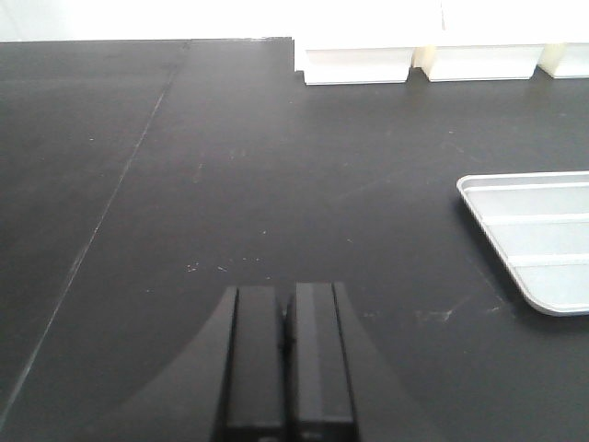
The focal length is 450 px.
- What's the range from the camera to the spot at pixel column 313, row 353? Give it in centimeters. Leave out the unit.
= 8.7
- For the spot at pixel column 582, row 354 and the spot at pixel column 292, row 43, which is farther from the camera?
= spot at pixel column 292, row 43
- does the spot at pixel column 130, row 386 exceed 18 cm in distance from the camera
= Yes
